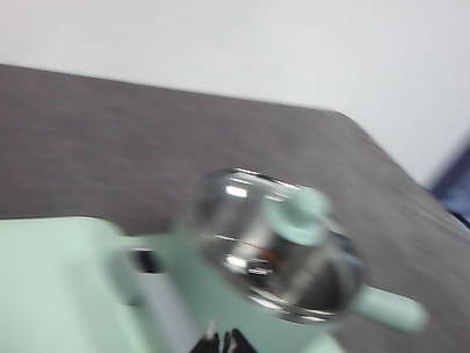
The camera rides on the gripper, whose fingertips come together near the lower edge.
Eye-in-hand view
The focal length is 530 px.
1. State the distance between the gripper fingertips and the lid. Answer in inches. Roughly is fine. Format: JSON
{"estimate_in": 11}
